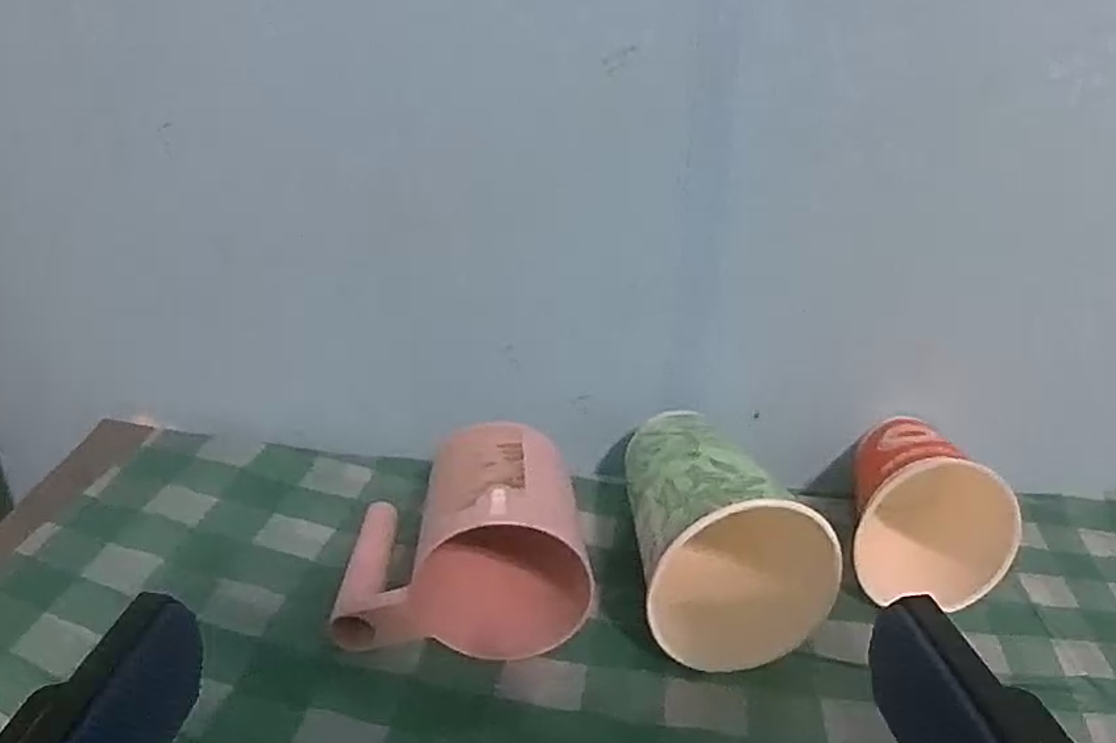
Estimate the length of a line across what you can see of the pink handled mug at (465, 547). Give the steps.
Real span ~ 10.4 cm
Edges: (458, 651), (474, 425)
Span in pixels = sqrt((474 - 458)**2 + (651 - 425)**2) = 227 px
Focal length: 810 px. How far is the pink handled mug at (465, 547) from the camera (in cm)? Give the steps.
Depth = focal length * real span / span in pixels = 810 * 10.4 / 227 = 37.1 cm
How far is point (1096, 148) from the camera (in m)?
0.37
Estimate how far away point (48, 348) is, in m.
0.47
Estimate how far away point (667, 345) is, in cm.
44.2
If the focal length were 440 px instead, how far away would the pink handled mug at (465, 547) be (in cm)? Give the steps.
Depth = focal length * real span / span in pixels = 440 * 10.4 / 227 = 20.2 cm
